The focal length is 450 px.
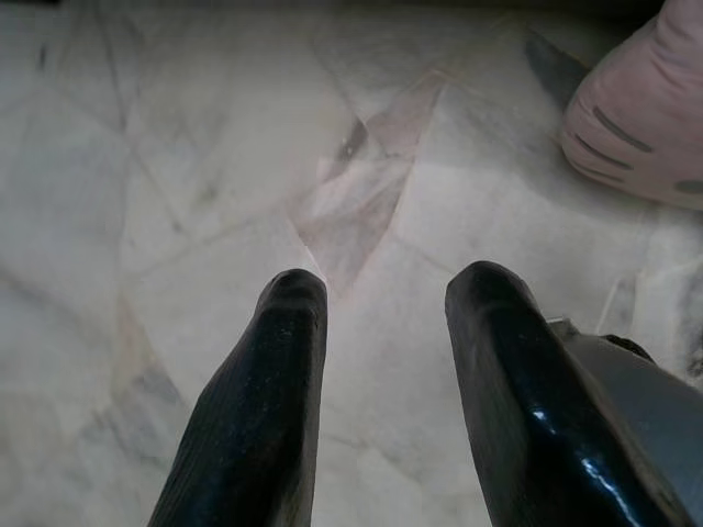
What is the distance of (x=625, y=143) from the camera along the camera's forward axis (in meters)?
0.471

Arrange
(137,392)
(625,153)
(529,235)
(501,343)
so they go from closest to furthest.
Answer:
(501,343), (625,153), (529,235), (137,392)

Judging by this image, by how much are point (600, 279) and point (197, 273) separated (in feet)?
1.962

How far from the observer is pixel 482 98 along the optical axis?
0.646 meters

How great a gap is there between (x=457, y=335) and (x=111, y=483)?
87.9 cm

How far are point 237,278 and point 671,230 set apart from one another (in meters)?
0.618

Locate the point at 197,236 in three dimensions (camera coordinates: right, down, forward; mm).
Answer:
(-250, -32, 719)

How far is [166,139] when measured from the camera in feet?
2.531

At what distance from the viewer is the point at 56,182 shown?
2.633ft

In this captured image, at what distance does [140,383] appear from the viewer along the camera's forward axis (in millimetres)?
735

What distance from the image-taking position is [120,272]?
758mm

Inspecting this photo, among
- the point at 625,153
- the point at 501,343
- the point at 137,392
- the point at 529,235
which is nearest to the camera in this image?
the point at 501,343

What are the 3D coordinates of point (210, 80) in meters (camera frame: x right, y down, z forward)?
(-0.247, -0.306, 0.776)

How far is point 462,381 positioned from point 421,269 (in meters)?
0.569

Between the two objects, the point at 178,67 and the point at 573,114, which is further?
the point at 178,67

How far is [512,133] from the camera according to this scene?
638 millimetres

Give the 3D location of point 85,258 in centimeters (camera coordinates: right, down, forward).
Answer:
(-47.0, 0.4, 78.2)

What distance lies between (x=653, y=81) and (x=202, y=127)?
2.108ft

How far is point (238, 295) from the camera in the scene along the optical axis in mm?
691

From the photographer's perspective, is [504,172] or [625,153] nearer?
[625,153]

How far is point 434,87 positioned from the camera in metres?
0.665

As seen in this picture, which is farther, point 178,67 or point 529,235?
point 178,67

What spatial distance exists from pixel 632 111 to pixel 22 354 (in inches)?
39.06
